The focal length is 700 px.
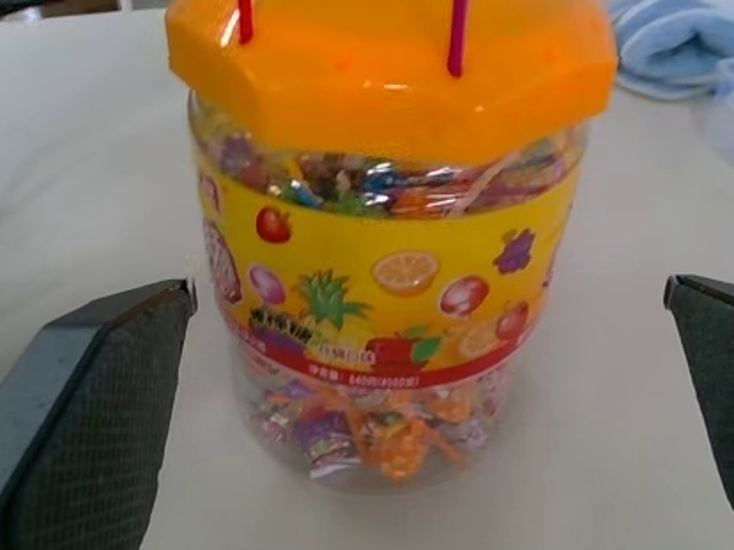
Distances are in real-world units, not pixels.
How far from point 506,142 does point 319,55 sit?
0.052 metres

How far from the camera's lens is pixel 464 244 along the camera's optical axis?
201 mm

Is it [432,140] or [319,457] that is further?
[319,457]

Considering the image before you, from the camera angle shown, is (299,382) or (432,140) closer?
(432,140)

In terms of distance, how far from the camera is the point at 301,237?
20.3 centimetres

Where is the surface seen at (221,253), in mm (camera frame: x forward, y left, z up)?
(233, 47, 7)

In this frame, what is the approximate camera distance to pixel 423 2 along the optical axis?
179mm

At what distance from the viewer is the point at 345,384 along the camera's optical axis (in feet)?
0.796

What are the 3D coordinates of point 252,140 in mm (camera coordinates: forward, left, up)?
(193, 31, 37)

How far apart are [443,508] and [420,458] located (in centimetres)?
2.5

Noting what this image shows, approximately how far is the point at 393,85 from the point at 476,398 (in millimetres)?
137

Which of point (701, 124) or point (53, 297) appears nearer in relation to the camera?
point (53, 297)

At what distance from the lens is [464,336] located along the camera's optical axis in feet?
0.746

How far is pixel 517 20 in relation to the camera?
0.179m

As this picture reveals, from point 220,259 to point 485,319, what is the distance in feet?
0.296

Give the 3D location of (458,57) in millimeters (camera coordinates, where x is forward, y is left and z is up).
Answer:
(167, -22, 53)

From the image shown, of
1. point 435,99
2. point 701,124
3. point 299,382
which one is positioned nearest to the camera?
point 435,99

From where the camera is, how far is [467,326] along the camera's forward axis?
225 mm

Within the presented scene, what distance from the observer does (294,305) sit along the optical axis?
222mm

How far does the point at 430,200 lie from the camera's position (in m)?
0.190

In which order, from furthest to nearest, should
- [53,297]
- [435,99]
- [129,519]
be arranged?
[53,297] > [435,99] > [129,519]

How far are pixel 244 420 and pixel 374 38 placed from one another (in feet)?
0.634
